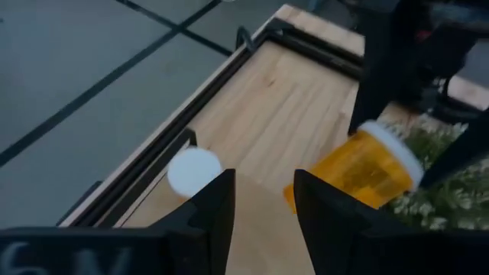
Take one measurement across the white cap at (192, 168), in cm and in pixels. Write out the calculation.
True size ≈ 4.4 cm
Edges: (171, 186), (212, 153)
Apparent size = sqrt((212 - 171)^2 + (186 - 153)^2) = 53 px
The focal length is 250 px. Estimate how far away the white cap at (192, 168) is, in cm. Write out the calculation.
Distance from the camera = focal length * true size / apparent size = 250 * 4.4 / 53 = 20.8 cm
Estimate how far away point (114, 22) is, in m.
1.932
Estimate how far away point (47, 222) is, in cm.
111.2
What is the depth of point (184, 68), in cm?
175.5
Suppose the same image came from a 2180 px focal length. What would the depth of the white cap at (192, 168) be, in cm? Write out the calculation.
Distance from the camera = focal length * true size / apparent size = 2180 * 4.4 / 53 = 181.0 cm
